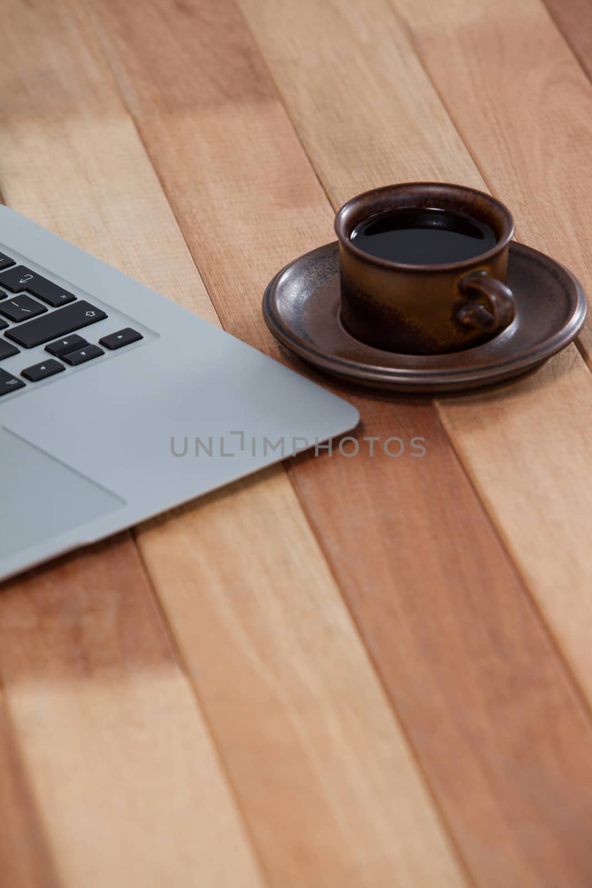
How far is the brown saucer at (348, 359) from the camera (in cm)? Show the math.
Edges: (262, 317), (587, 313)
Physical size ≈ 14.0 cm
Apparent size = sqrt((587 - 262)^2 + (317 - 313)^2) = 325 px
Focal length ≈ 2720 px
Distance from the camera = focal length * physical size / apparent size = 2720 * 14.0 / 325 = 117.2 cm
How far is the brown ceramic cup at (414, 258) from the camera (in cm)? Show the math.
Edges: (334, 227), (515, 227)
Physical size ≈ 7.7 cm
Apparent size = 515 - 334 = 181 px
Distance from the camera = focal length * physical size / apparent size = 2720 * 7.7 / 181 = 115.7 cm
